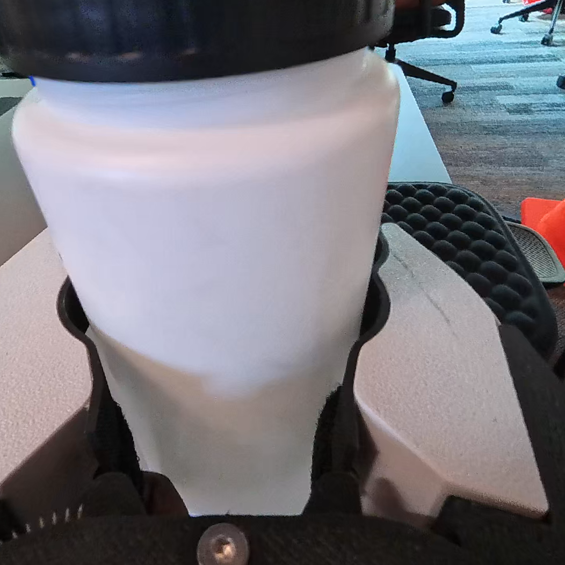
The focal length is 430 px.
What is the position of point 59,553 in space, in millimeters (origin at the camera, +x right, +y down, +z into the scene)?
(-26, 31, 48)

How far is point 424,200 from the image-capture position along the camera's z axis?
346 millimetres

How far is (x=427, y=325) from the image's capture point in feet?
0.30

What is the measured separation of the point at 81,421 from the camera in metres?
0.07

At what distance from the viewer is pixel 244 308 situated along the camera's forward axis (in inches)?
2.84

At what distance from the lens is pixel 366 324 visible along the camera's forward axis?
0.11 meters

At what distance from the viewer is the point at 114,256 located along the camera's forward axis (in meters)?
0.07

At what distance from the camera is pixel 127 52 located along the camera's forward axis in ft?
0.15

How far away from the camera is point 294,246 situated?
0.07 meters

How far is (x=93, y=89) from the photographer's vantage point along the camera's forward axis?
0.169ft
